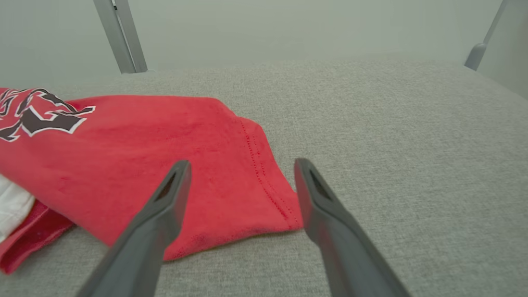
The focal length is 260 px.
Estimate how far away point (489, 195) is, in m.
0.168
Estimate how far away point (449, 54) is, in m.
0.716
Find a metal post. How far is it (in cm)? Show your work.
Location: (113, 16)
Edge pixels: (100, 19), (130, 10)
Apparent size = sqrt((130 - 100)^2 + (19 - 10)^2) = 31 px
Actual size ≈ 7.5 cm
Depth = focal length * actual size / apparent size = 260 * 7.5 / 31 = 62.9 cm
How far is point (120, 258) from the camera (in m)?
0.064
